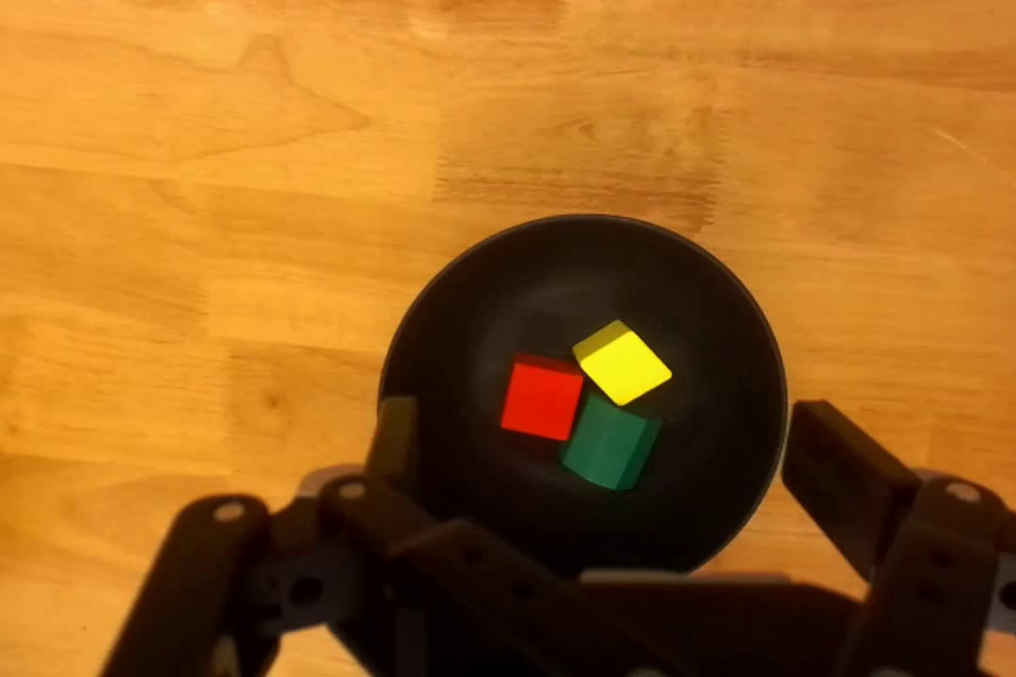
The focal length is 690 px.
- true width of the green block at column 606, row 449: 37 mm.
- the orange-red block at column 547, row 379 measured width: 34 mm.
